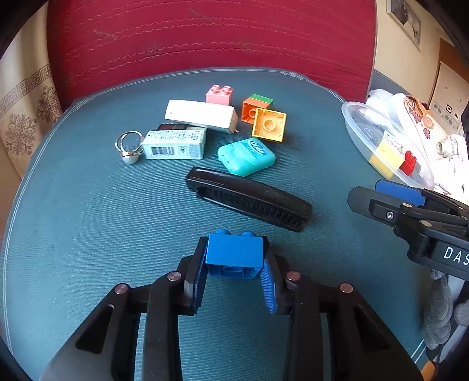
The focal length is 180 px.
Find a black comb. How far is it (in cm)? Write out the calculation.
Position in the image: (261, 201)
Edges: (187, 175), (310, 219)
Apparent size = sqrt((310 - 187)^2 + (219 - 175)^2) = 131 px
Physical size ≈ 10.3 cm
Distance = focal length * physical size / apparent size = 180 * 10.3 / 131 = 14.2 cm
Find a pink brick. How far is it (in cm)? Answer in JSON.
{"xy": [220, 95], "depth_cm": 21.1}
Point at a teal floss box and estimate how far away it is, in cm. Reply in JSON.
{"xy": [243, 158], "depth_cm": 17.0}
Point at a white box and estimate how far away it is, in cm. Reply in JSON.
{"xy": [202, 114], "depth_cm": 17.8}
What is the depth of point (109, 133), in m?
0.219
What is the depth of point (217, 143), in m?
0.207
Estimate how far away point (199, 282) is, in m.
0.076
